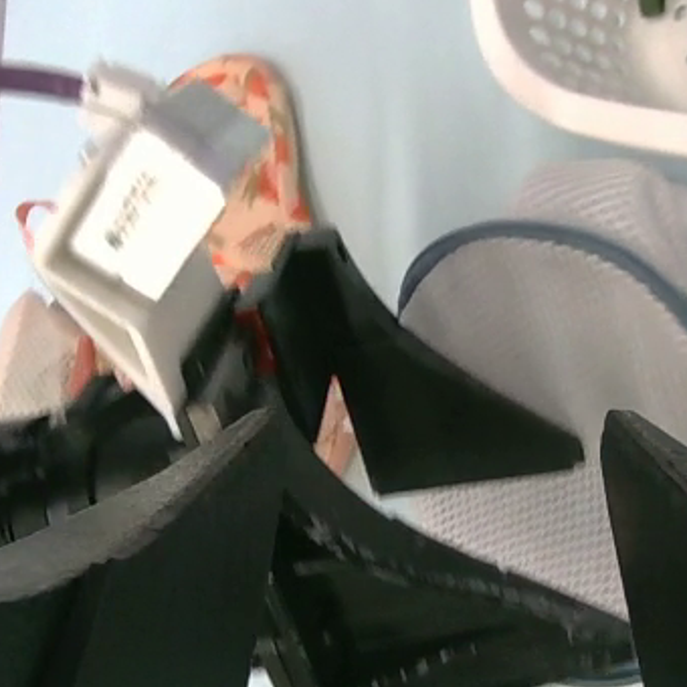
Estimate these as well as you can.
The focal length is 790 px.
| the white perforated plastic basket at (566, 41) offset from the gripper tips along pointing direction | 18.6cm. |
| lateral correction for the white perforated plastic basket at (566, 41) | 4.5cm to the right. |
